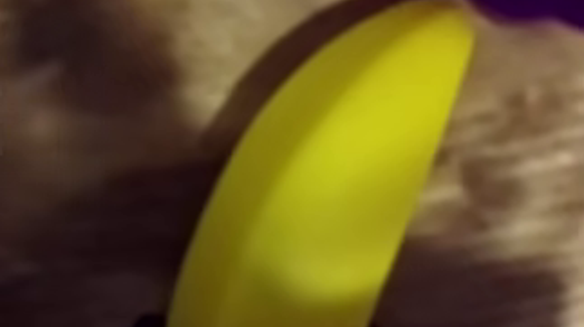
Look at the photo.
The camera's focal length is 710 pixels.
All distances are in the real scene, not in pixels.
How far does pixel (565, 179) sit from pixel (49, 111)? About 9.7 cm.
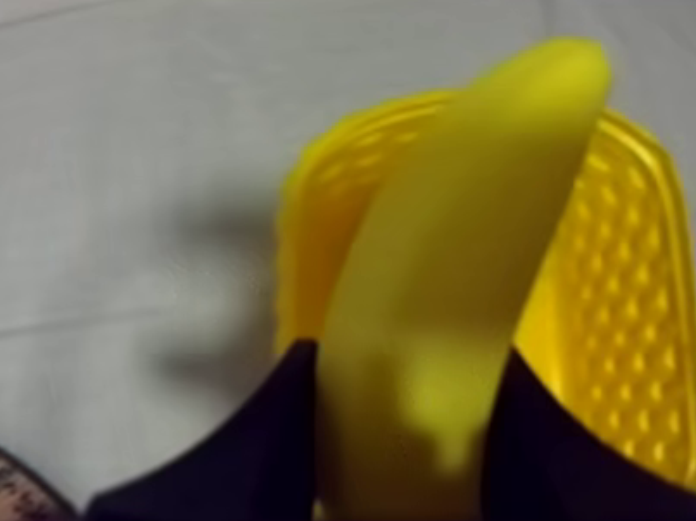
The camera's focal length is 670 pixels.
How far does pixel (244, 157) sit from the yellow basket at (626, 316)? About 22.4 cm.
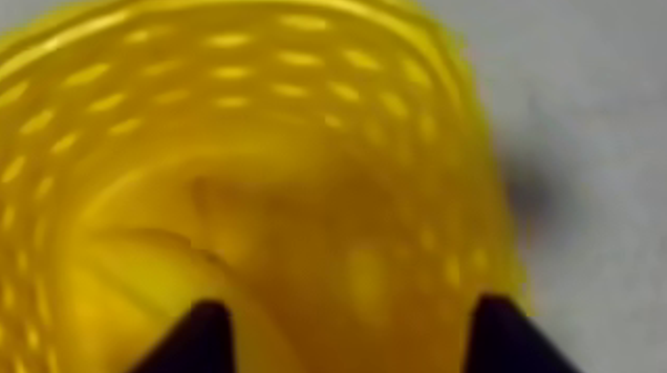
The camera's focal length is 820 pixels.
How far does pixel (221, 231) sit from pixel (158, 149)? About 4.1 cm.
